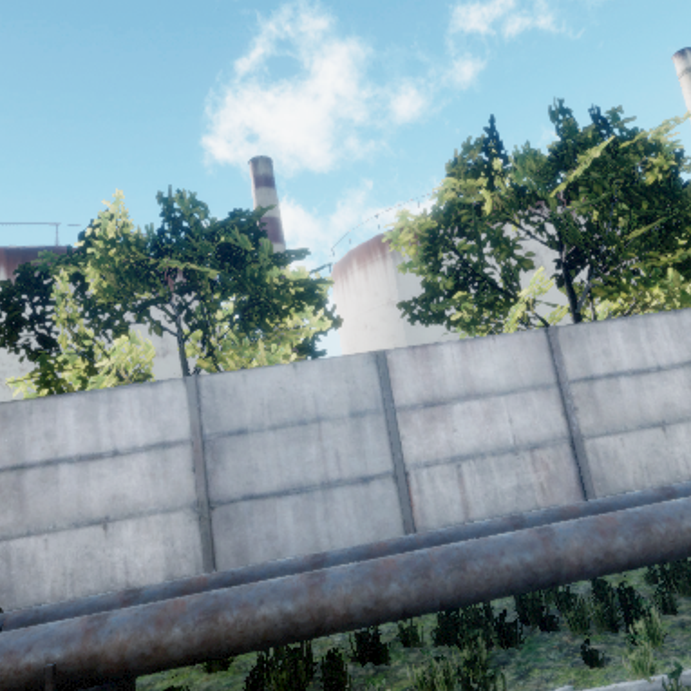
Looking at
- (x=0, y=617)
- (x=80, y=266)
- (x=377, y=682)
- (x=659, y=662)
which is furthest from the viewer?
(x=80, y=266)

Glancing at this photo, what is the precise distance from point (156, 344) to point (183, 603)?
77.0 m

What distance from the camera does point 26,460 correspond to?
8.27 m

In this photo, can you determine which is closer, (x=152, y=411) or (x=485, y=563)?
(x=485, y=563)

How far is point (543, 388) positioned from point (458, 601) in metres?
4.54

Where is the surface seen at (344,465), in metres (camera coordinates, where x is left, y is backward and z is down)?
(0.01, -8.81, 1.78)

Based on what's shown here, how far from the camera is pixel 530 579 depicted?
5864mm

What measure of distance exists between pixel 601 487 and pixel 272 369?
18.0 feet

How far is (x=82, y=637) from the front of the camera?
535 cm

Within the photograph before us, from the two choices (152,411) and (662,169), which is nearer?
(152,411)

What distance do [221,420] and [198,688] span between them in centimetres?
332

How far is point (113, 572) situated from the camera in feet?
26.9

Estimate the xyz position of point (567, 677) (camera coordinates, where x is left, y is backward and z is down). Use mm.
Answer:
(-2114, -5706, 3139)

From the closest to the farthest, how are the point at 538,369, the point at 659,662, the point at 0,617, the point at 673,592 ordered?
the point at 659,662 < the point at 0,617 < the point at 673,592 < the point at 538,369

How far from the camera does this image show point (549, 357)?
9.48 m

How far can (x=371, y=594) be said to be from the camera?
222 inches

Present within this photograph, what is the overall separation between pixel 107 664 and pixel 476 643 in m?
3.80

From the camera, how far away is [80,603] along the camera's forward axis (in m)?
6.35

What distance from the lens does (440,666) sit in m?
6.43

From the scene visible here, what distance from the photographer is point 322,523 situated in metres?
8.64

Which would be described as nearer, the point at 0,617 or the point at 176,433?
the point at 0,617

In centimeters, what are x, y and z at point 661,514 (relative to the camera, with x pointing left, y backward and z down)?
(-335, -622, 177)

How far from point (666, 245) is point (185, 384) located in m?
9.66
